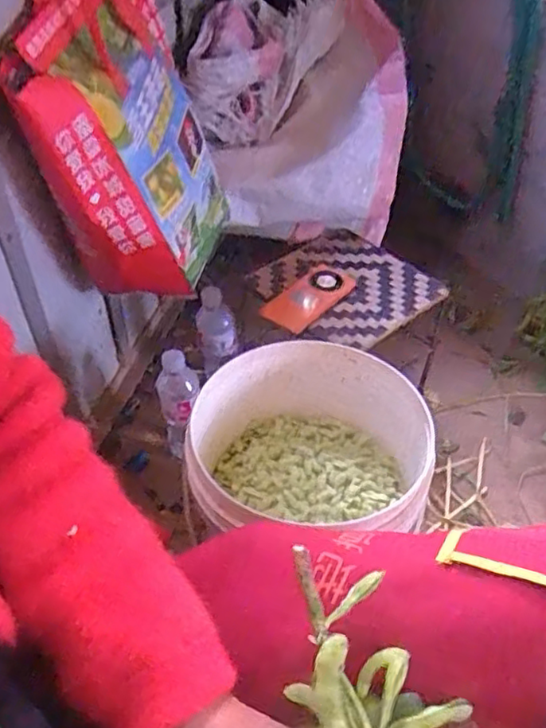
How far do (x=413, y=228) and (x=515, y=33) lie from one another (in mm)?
521

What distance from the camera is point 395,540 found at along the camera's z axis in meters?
0.393

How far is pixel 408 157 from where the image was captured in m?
1.416

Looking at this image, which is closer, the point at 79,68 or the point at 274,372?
the point at 79,68

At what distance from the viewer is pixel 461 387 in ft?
3.770

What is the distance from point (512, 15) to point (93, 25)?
2.129 feet

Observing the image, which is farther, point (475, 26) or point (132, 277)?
point (475, 26)

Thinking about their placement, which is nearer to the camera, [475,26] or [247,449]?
[247,449]

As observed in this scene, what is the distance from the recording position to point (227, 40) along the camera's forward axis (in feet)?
3.359

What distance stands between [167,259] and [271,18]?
0.480 m

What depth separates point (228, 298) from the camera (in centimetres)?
101.4

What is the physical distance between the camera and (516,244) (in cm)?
141.0

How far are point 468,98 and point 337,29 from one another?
0.294 m

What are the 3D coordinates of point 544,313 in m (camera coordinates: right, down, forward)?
(0.505, -0.089, 1.166)

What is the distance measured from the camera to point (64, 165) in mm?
687

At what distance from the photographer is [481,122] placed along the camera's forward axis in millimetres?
1225

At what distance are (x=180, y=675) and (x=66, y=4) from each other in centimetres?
65.5

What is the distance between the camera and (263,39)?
103.2 centimetres

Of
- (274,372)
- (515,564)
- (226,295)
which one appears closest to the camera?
(515,564)

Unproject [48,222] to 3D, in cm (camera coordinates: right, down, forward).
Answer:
(-25.1, -15.3, 75.1)

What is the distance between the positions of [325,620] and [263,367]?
451 millimetres

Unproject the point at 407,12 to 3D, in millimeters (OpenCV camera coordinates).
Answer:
(251, -635, 1257)

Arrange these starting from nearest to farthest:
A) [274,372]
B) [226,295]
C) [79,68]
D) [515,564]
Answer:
[515,564]
[79,68]
[274,372]
[226,295]
